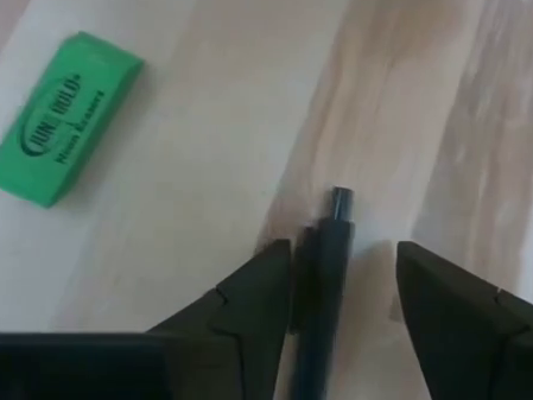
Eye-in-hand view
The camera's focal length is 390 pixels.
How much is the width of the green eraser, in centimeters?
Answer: 2.0
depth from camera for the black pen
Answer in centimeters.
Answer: 11.1
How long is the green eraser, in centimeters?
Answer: 4.8
